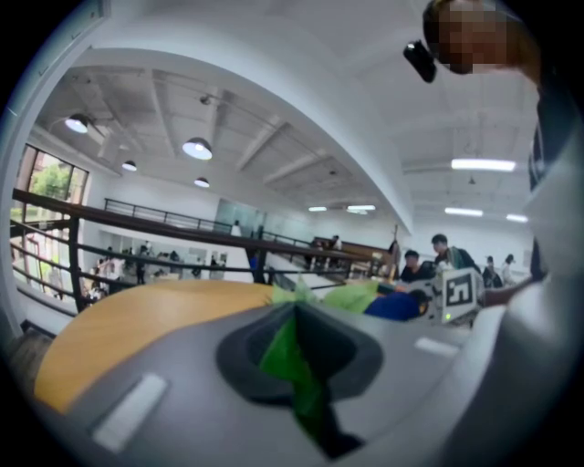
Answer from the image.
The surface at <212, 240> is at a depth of 77 cm.
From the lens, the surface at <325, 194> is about 571 cm away.
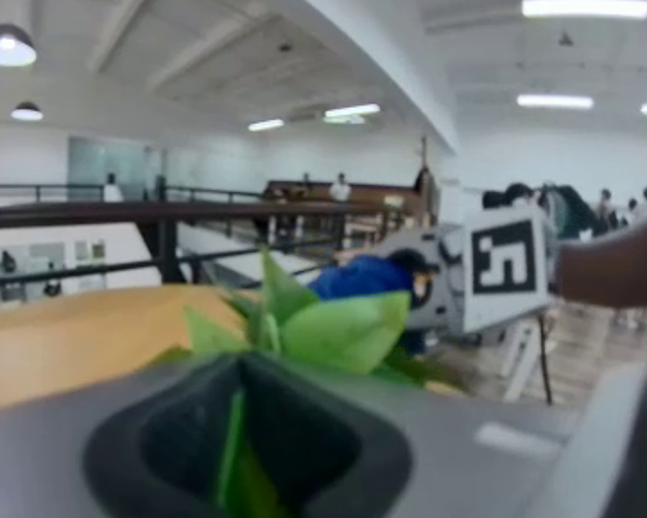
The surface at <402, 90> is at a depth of 234 cm.
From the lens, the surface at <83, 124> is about 342 cm away.
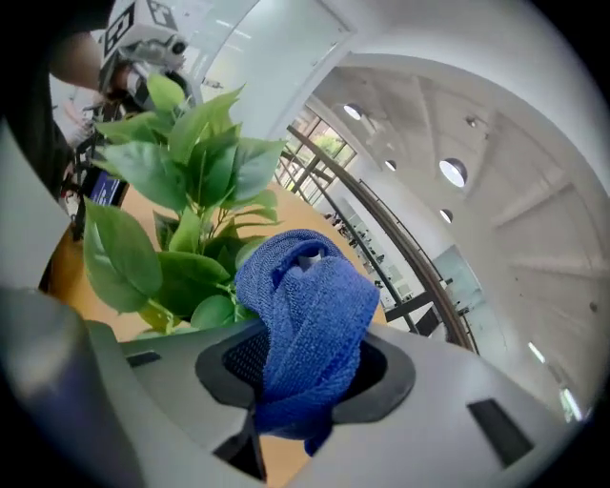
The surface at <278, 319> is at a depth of 8 cm.
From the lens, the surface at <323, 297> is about 7 cm away.
